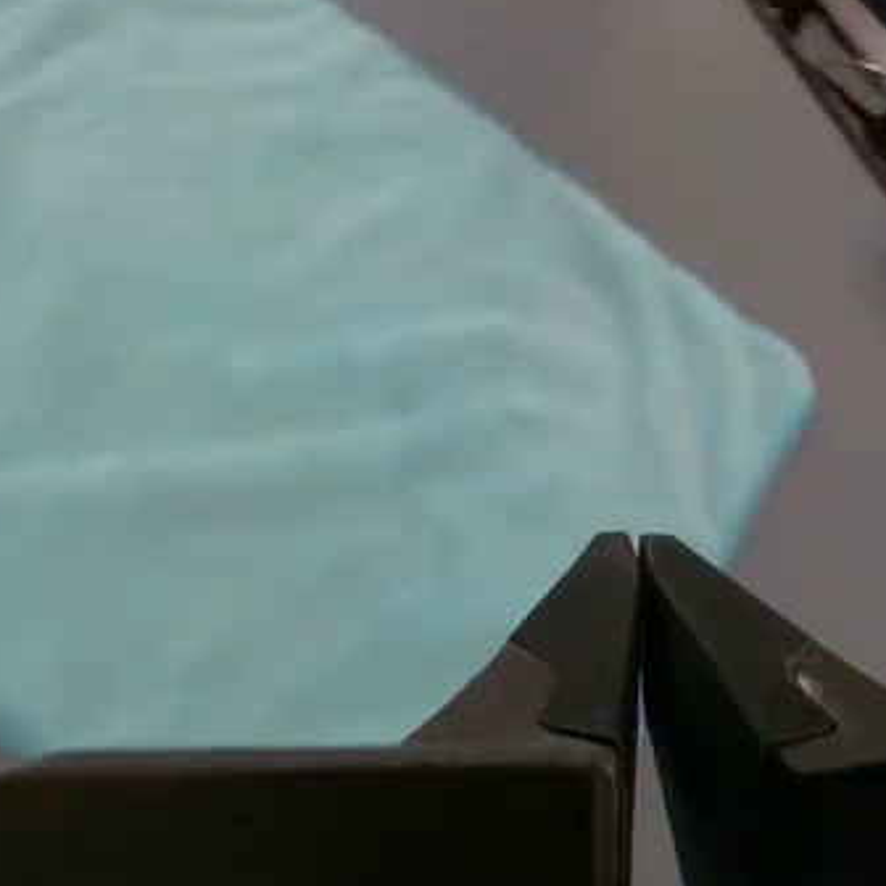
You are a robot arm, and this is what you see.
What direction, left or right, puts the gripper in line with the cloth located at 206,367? left
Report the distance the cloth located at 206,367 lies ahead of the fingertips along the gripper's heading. roughly 155 mm
